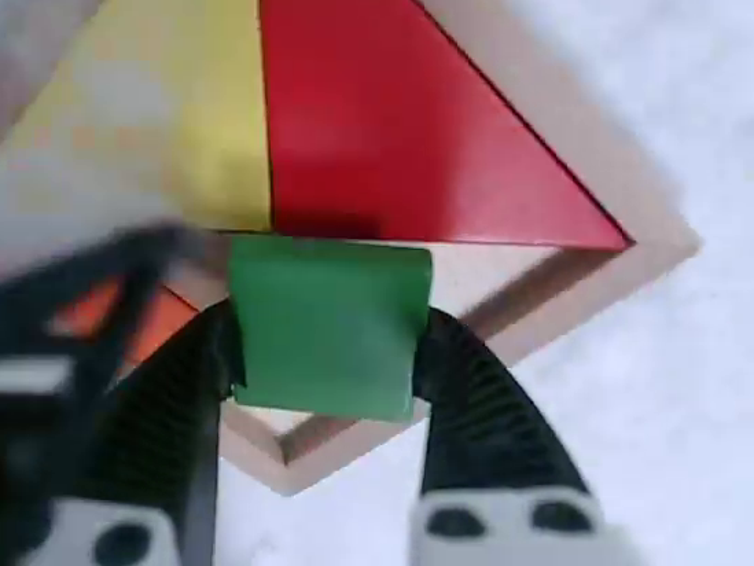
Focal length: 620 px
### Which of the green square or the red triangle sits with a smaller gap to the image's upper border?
The red triangle

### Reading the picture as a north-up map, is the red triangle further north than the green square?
Yes

